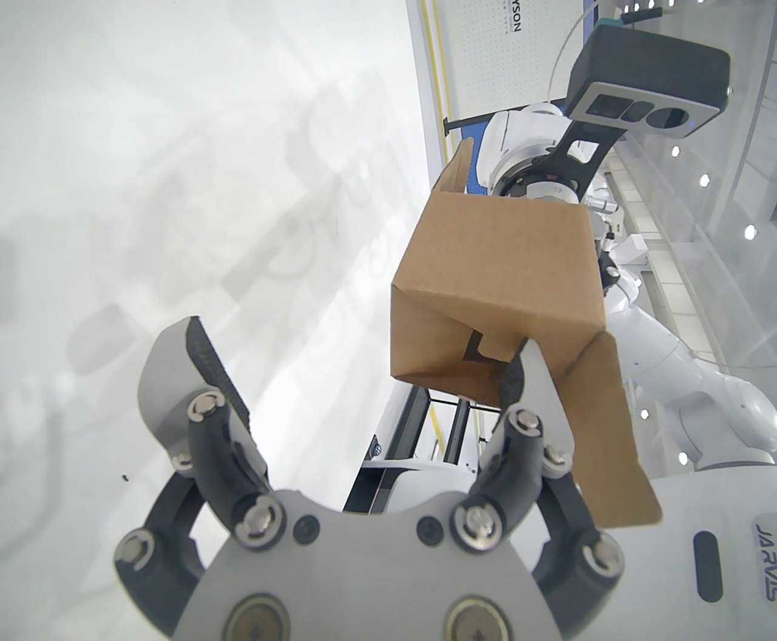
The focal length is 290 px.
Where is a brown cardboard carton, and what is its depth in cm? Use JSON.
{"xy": [489, 272], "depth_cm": 11.7}
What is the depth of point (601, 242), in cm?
17.4
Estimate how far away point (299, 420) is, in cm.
28.0
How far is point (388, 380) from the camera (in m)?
0.487
